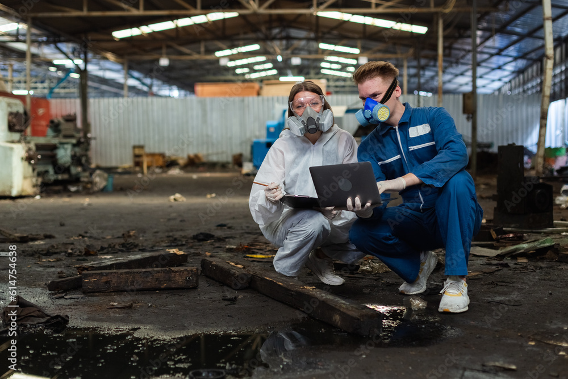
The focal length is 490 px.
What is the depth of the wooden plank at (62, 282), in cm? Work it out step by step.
Endpoints: (47, 287), (81, 281)
Physical size ≈ 23.4 cm
Apparent size = √((81 − 47)² + (287 − 281)²) = 35 px
Depth = focal length × physical size / apparent size = 490 × 23.4 / 35 = 327.6 cm
